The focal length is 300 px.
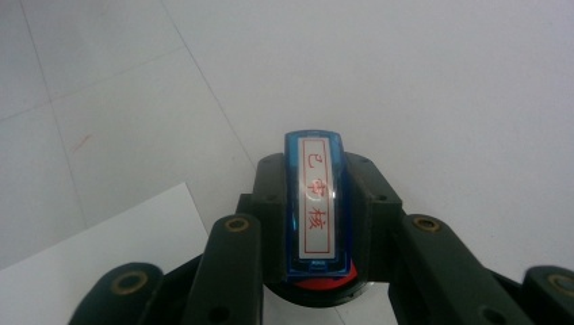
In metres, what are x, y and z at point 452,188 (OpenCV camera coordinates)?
(0.090, 0.015, 0.158)

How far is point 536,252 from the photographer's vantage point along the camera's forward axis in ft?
0.47

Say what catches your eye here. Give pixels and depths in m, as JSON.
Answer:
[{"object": "stamp", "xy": [317, 203], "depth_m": 0.090}]

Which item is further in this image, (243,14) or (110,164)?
(243,14)

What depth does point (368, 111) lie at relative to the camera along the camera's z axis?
7.05 inches

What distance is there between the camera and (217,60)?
196 millimetres

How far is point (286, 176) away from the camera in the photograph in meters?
0.09

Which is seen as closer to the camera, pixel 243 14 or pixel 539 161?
pixel 539 161

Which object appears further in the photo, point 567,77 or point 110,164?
point 567,77

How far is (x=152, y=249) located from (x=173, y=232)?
1.3 cm

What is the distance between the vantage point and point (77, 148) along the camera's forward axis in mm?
171

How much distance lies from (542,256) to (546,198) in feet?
0.11

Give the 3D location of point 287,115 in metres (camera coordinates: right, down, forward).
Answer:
(0.001, -0.028, 0.178)

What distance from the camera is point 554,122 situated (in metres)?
0.17

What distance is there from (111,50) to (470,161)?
9.42 inches

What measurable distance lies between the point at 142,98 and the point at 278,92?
3.37 inches

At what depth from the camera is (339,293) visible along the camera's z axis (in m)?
0.13

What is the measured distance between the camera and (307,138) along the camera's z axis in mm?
103
